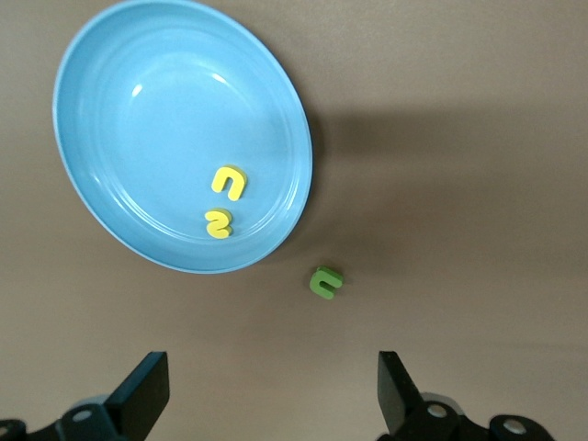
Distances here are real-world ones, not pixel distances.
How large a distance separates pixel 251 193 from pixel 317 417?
10.15 inches

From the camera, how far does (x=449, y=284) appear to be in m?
0.290

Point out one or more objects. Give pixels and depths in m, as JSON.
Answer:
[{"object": "blue plate", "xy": [119, 111], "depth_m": 0.271}]

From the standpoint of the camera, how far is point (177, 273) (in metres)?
0.332

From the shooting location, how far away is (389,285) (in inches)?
11.78

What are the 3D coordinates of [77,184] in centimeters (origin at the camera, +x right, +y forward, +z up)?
(-17.5, 28.1, 3.2)

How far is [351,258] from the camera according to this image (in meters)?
0.295

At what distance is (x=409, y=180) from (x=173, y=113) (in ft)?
0.599

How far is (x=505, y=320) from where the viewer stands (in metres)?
0.294

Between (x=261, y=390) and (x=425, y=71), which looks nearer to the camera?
(x=425, y=71)

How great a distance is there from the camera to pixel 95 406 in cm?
10.8

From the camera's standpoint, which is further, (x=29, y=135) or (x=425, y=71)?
(x=29, y=135)

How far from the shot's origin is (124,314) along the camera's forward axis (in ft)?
1.201

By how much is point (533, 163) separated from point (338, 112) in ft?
0.453

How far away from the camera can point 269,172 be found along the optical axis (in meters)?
0.269

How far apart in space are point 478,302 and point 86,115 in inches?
13.54

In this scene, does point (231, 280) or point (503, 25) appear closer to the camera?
point (503, 25)

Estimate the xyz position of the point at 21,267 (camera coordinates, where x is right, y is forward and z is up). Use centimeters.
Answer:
(-28.5, 36.5, -4.5)
